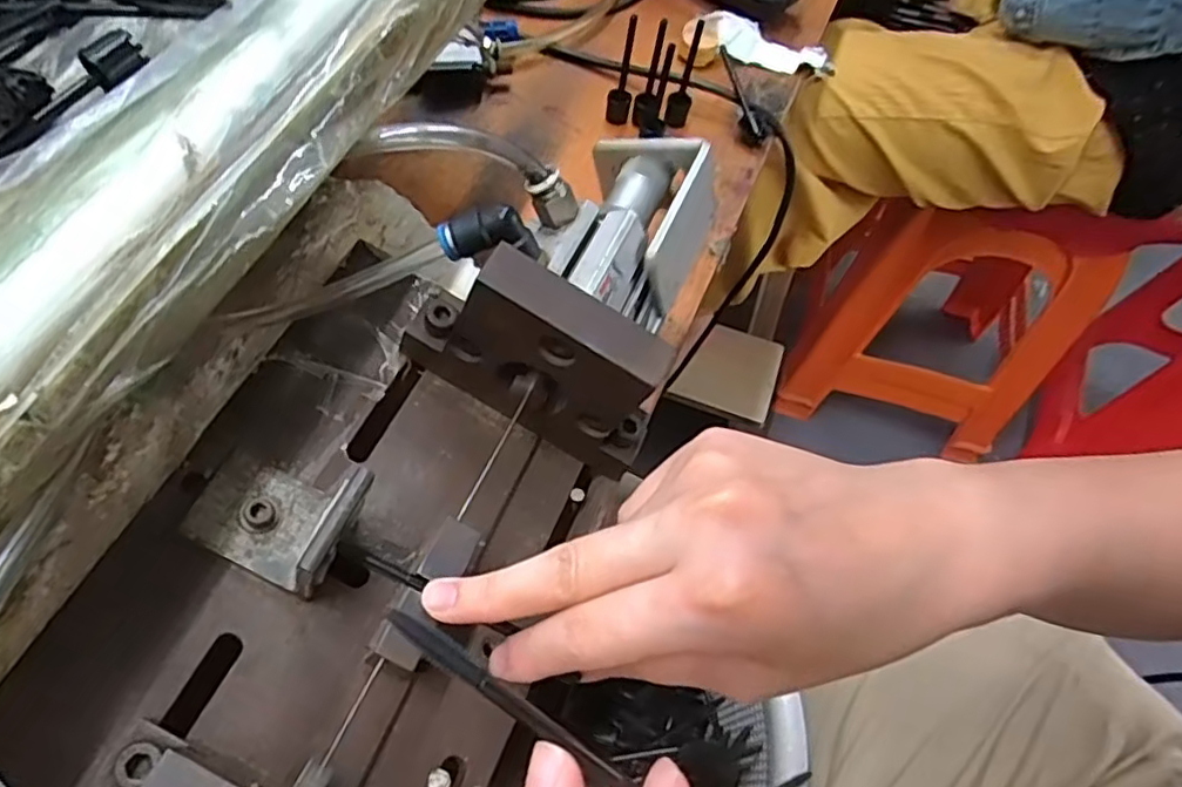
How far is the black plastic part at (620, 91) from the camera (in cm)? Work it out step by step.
Endpoints: (633, 14), (615, 125)
Real size ≈ 6.7 cm
Size in the image = √((633 - 615)² + (125 - 14)²) = 112 px
Focal length ≈ 720 px
Depth = focal length · real size / size in the image = 720 · 6.7 / 112 = 43.1 cm
